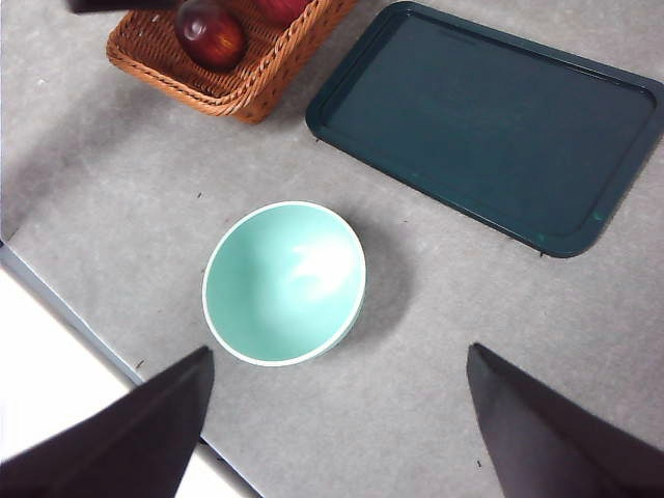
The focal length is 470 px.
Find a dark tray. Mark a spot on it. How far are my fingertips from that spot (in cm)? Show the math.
Where the fingertips would meet: pixel (344, 359), depth ≈ 12.3 cm
Dark tray: pixel (488, 125), depth ≈ 38.8 cm
Ahead = object depth - fingertip depth = 38.8 - 12.3 = 26.5 cm
Right of the fingertips ≈ 12.1 cm
Down from the fingertips ≈ -13.1 cm
Straight-line distance = √(ahead² + right² + down²) = √(26.5² + 12.1² + (-13.1)²) = 31.9 cm
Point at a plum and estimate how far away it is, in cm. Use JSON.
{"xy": [210, 34], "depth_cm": 44.1}
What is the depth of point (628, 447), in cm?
7.4
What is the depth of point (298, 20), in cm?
40.4
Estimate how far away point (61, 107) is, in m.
0.535
